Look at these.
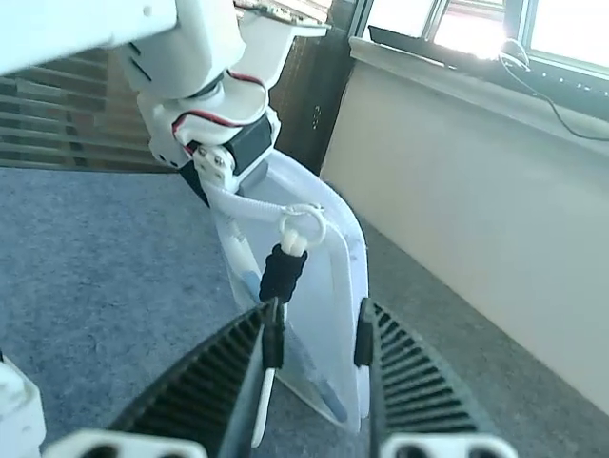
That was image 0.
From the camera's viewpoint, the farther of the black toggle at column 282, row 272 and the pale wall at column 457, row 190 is the pale wall.
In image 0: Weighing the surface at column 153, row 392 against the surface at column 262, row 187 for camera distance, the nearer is the surface at column 153, row 392.
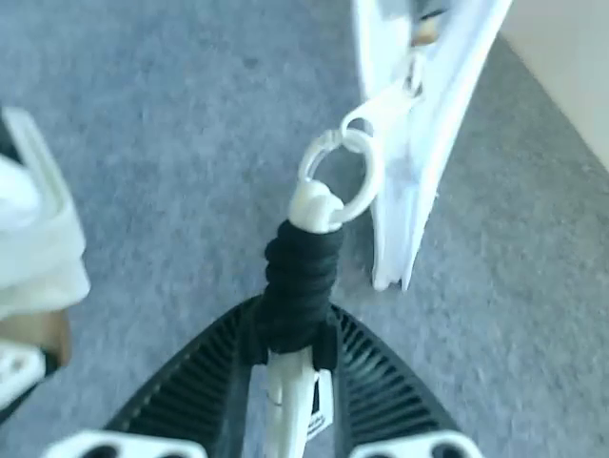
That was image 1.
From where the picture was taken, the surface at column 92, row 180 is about 26 cm away.
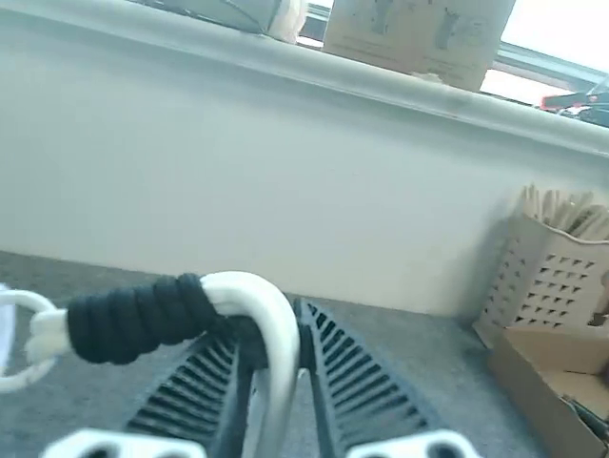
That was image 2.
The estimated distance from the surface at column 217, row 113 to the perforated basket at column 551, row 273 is 42 cm.
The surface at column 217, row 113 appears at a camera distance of 46 cm.
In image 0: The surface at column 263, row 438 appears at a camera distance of 32 cm.
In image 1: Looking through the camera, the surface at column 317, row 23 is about 41 cm away.
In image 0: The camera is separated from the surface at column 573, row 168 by 48 cm.
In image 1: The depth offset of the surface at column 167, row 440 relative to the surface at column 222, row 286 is -17 cm.
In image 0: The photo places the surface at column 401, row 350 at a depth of 10 cm.
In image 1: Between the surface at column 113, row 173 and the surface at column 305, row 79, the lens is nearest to the surface at column 113, row 173.
